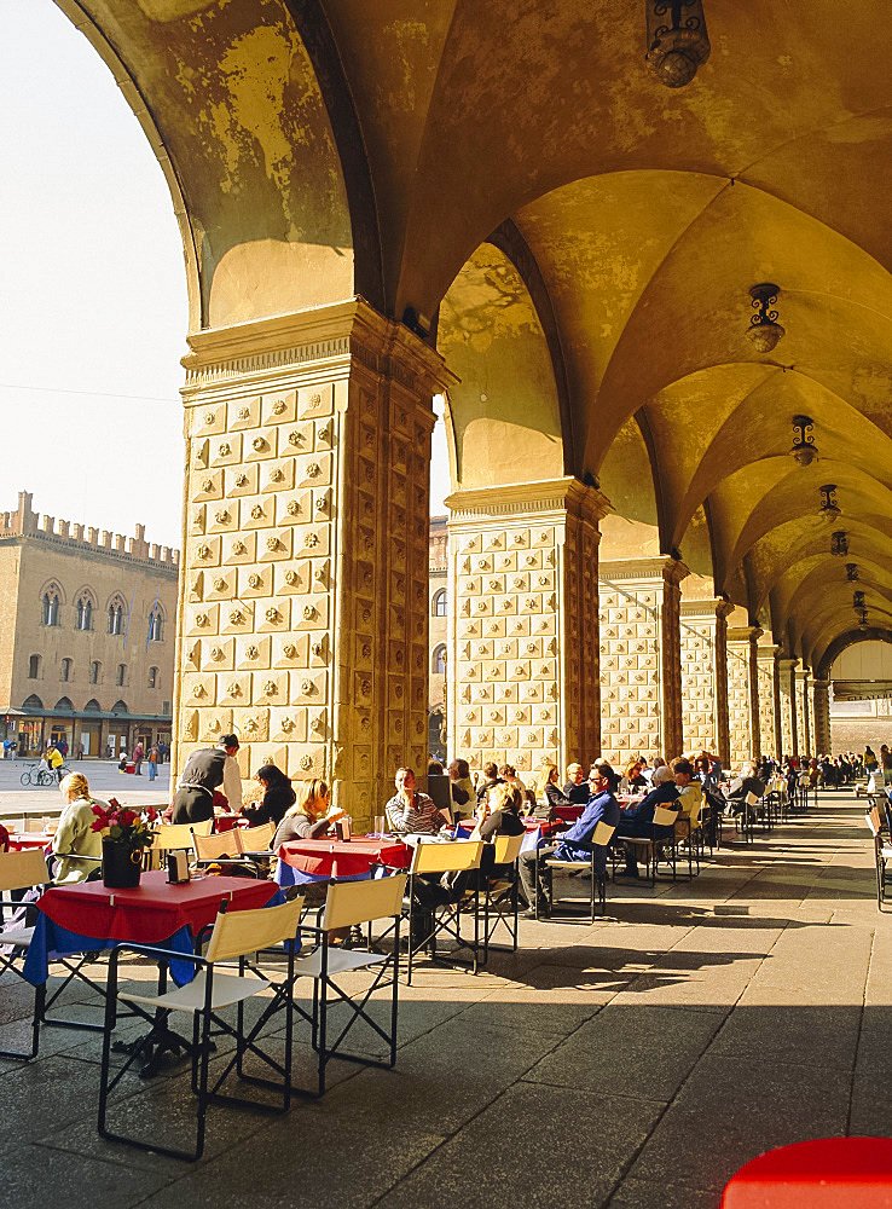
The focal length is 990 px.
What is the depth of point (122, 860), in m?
4.137
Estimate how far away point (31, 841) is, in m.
6.756
